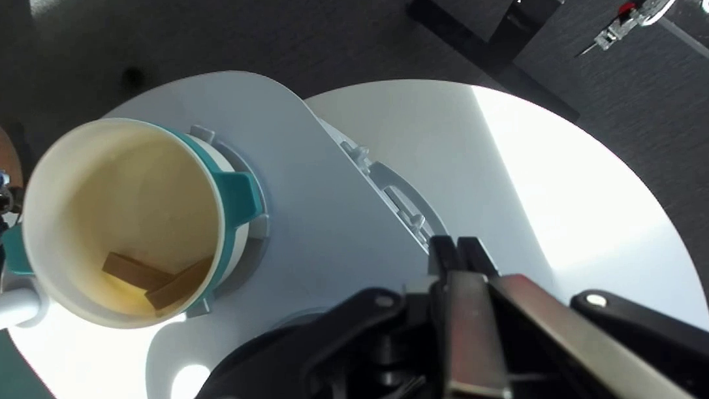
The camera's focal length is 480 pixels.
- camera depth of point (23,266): 12 inches.
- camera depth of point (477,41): 57 inches.
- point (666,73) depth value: 57 inches.
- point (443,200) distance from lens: 31 inches.
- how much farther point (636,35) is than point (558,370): 54 inches.
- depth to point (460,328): 4 inches.
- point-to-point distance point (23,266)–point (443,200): 24 inches.
